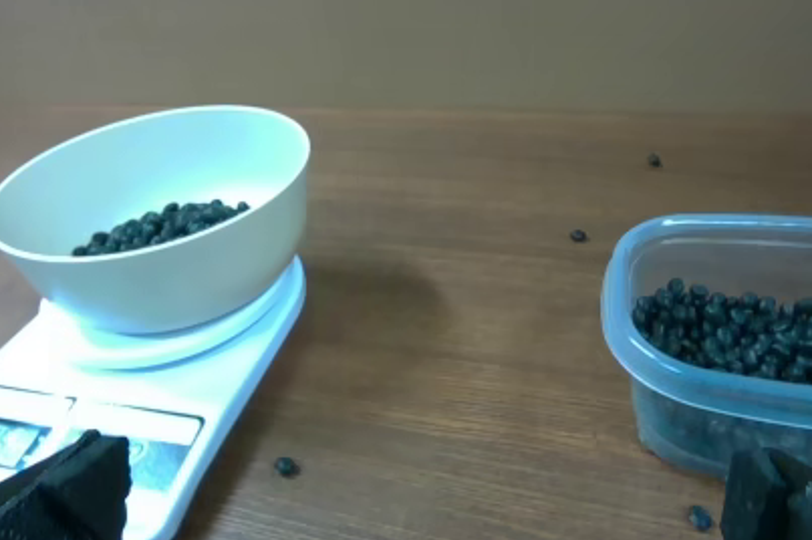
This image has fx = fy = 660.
**Question:** How far left or right of the fingertips is the bowl at pixel x=176, y=271? Round it. Spell it out.
**Answer:** left by twelve centimetres

**Question:** The bowl at pixel x=176, y=271: still ahead of the fingertips after they advance 50 centimetres in the direction they face? (Y/N)
**Answer:** N

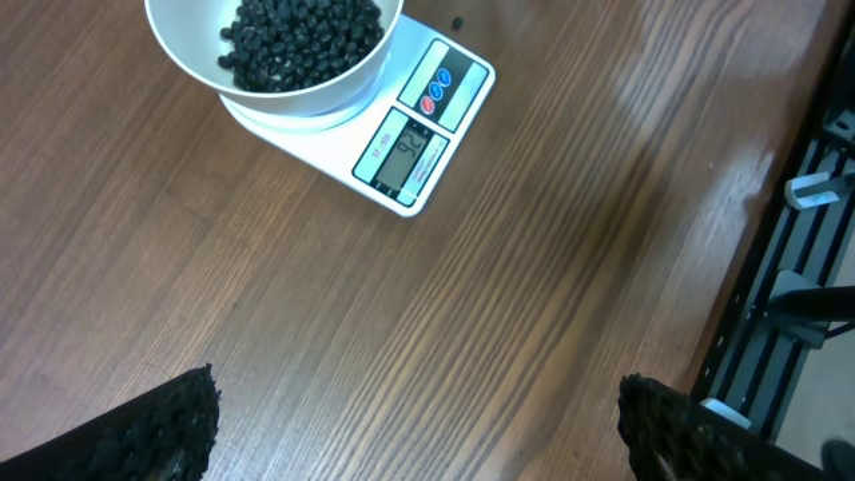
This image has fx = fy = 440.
**Question:** How far left or right of the fingertips is the black rail at pixel x=802, y=241? Round it. Spell it out.
**Answer:** right by thirty centimetres

**Question:** The bowl at pixel x=274, y=82: still ahead of the fingertips after they advance 16 centimetres in the direction they face? (Y/N)
**Answer:** Y

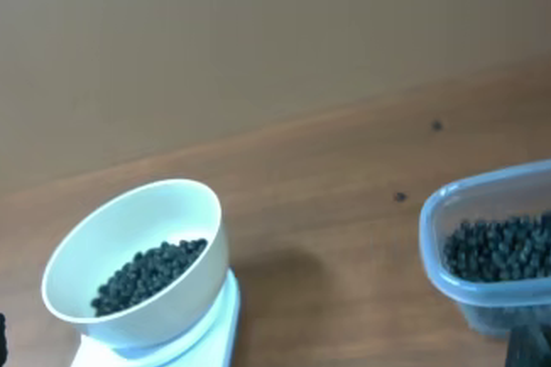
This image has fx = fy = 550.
**Question:** How far left or right of the fingertips is the white bowl at pixel x=137, y=268? Round it. Spell it out.
**Answer:** left by eleven centimetres

**Question:** The white bowl at pixel x=137, y=268: still ahead of the fingertips after they advance 80 centimetres in the direction they face? (Y/N)
**Answer:** N

